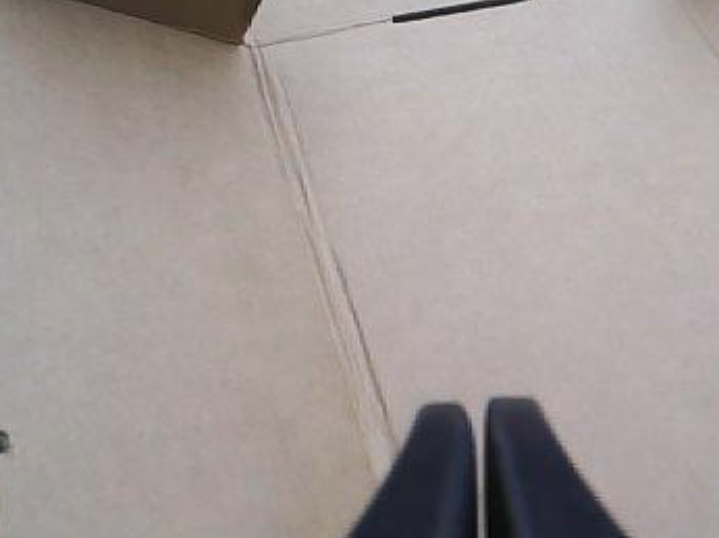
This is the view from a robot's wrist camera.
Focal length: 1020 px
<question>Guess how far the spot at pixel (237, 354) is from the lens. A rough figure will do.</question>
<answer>299 millimeters</answer>
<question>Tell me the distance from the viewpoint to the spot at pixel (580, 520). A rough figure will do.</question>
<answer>88 millimeters</answer>
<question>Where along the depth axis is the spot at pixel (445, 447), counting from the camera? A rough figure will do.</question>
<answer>104 millimeters</answer>
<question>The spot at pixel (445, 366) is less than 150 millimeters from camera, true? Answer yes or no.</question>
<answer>no</answer>
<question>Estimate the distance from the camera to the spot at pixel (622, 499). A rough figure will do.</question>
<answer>281 millimeters</answer>
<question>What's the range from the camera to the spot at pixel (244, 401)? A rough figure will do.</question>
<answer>288 millimeters</answer>
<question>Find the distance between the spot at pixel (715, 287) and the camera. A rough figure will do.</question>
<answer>320 millimeters</answer>
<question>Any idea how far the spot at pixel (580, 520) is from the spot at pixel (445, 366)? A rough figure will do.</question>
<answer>220 millimeters</answer>
